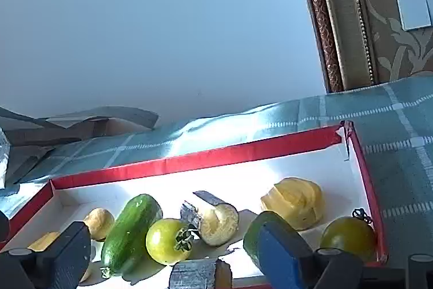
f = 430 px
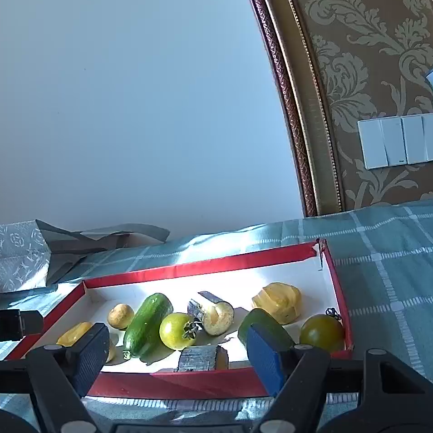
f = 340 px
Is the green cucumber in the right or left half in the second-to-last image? left
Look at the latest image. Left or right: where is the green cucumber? left
